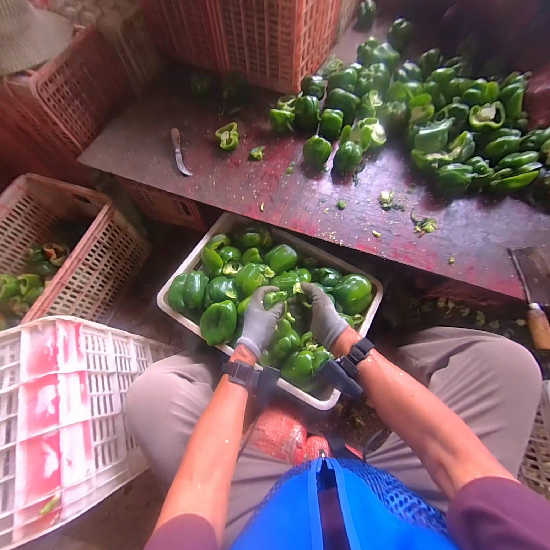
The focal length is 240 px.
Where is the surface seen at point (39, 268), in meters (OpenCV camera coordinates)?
(-0.929, -0.027, 0.957)

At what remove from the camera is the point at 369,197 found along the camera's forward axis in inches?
27.27

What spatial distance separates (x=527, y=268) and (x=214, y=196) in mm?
826

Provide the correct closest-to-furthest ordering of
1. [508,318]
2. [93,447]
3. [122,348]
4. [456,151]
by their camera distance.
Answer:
[93,447] → [122,348] → [456,151] → [508,318]

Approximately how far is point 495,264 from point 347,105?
2.028ft

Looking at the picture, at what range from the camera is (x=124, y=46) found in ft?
2.999

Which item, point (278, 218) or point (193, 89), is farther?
point (193, 89)

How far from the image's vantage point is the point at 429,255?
2.022 feet

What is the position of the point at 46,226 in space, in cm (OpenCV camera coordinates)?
(-98.2, -20.9, 103.9)

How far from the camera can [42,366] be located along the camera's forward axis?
0.375 meters

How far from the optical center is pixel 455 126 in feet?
2.341

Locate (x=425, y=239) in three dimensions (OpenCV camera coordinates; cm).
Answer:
(39.7, -9.4, 63.8)

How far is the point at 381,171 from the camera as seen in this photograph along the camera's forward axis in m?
0.741

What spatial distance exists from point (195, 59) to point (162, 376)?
3.769 feet

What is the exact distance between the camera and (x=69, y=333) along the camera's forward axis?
1.362 ft

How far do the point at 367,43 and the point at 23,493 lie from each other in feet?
4.772

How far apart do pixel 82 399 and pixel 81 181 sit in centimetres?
114.1

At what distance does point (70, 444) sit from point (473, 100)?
47.20 inches

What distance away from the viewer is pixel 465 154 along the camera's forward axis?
26.41 inches

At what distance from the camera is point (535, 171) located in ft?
2.056

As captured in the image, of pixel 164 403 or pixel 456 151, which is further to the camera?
pixel 456 151

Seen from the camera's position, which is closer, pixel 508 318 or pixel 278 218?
pixel 278 218

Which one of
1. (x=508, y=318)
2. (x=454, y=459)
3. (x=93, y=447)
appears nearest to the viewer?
(x=454, y=459)
